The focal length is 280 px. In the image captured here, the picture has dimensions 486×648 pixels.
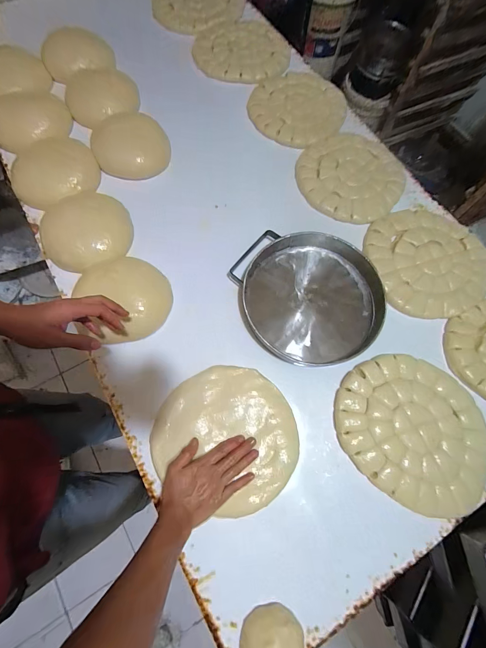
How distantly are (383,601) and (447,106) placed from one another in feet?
7.434

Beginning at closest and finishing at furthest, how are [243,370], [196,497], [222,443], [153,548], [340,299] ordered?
1. [153,548]
2. [196,497]
3. [222,443]
4. [243,370]
5. [340,299]

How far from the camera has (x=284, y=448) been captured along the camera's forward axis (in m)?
0.529

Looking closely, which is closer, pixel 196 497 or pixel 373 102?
pixel 196 497

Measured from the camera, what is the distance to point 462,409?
1.881 ft

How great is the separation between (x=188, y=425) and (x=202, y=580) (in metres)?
0.266

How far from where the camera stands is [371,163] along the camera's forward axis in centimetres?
76.3

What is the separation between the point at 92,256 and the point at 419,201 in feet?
2.771

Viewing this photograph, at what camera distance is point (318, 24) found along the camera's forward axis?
47.76 inches

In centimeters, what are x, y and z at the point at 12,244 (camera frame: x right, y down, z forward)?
(-102.0, -34.7, 125.7)

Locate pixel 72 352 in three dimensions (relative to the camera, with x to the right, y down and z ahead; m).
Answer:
(-0.862, 0.146, 1.421)

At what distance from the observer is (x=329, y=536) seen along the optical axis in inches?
20.27

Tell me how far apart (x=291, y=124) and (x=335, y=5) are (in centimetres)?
89.3

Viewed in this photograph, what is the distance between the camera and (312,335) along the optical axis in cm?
63.7

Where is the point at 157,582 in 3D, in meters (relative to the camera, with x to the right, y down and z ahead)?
(-0.104, 0.318, 0.337)

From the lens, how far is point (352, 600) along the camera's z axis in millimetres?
478

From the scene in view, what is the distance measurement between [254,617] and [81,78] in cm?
139.5

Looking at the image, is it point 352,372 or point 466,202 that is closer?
point 352,372

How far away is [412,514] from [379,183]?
30.82 inches

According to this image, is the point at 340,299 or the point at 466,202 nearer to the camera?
the point at 340,299

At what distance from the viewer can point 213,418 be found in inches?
21.62

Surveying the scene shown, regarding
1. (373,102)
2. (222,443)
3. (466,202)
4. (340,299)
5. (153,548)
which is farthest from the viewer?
(373,102)

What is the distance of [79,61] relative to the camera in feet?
2.801
